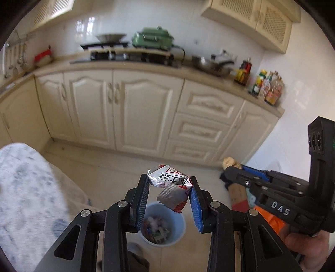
depth margin the spot at (104, 206) over the pale blue waste bin at (180, 227): 125 mm
the tiled floor at (117, 167) depth from viewpoint: 1006 mm
3D distance between the pale blue waste bin at (180, 227) and the spot at (170, 86): 772 mm
the spot at (111, 181) compared to the spot at (174, 235), nearer: the spot at (174, 235)
distance the tiled floor at (117, 167) to the spot at (274, 129): 1326 mm
closer: the spot at (274, 129) or the spot at (170, 86): the spot at (170, 86)
